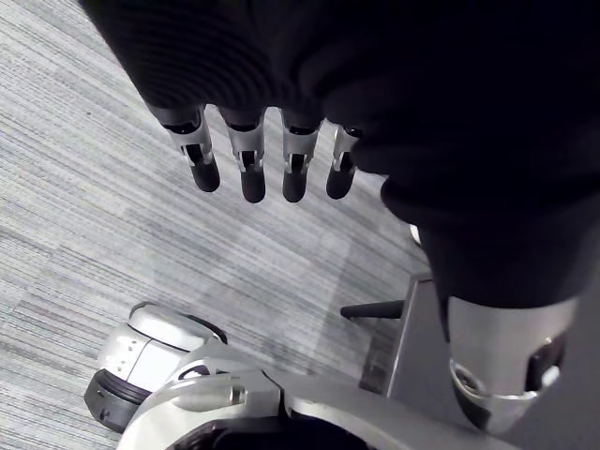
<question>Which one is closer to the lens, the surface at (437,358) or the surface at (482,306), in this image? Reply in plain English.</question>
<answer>Between the surface at (437,358) and the surface at (482,306), the lens is nearest to the surface at (482,306).</answer>
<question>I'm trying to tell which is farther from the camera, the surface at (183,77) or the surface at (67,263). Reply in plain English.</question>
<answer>Between the surface at (183,77) and the surface at (67,263), the object deeper in the scene is the surface at (67,263).</answer>
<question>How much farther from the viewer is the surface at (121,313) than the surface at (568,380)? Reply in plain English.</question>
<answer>Along the depth axis, the surface at (121,313) lies beyond the surface at (568,380) by 0.279 m.</answer>
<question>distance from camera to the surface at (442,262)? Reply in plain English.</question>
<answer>The estimated depth of the surface at (442,262) from the camera is 0.062 m.</answer>
